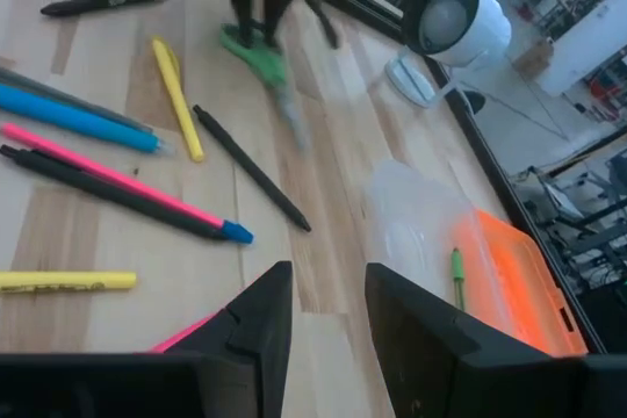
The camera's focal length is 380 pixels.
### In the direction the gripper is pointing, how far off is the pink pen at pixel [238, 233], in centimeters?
Approx. 15.4 centimeters.

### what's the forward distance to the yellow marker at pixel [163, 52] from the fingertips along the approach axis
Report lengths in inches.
Close to 10.5 inches.

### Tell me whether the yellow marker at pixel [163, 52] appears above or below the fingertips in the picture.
The yellow marker at pixel [163, 52] appears above the fingertips in the picture.

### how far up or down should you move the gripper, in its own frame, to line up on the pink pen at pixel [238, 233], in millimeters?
The gripper should go 55 millimeters down.

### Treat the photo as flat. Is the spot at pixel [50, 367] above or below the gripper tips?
The spot at pixel [50, 367] appears below the gripper tips in the photo.

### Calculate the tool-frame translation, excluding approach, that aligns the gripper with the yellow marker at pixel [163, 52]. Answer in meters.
Go 0.129 meters left and 0.071 meters up.

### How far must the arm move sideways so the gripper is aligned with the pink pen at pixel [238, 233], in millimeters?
Looks like 52 millimeters left.

